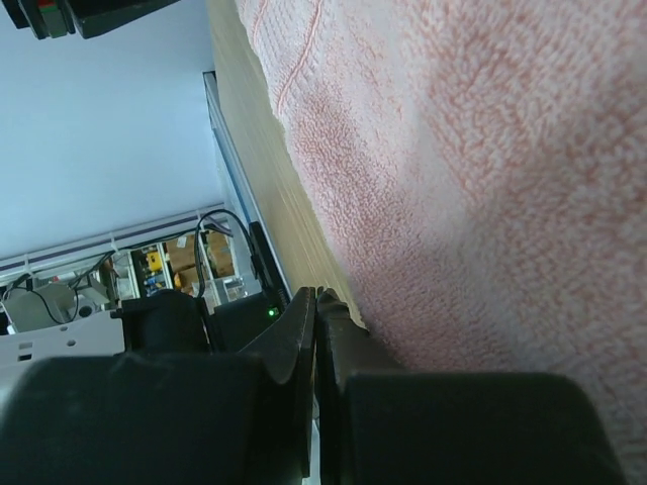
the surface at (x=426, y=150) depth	9.3 centimeters.
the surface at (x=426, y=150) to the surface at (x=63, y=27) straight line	18.2 centimeters.
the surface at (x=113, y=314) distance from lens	33.7 centimeters.
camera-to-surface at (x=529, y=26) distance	6.3 centimeters.
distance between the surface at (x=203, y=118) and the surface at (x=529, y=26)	54.8 centimeters.
